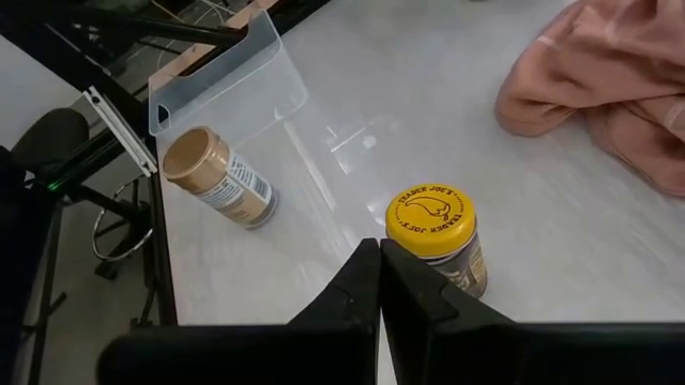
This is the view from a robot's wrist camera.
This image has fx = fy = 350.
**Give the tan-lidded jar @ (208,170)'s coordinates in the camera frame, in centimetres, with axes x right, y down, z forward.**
[-12.6, -2.1, 30.8]

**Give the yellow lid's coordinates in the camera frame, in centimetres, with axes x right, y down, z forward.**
[4.4, 1.1, 18.9]

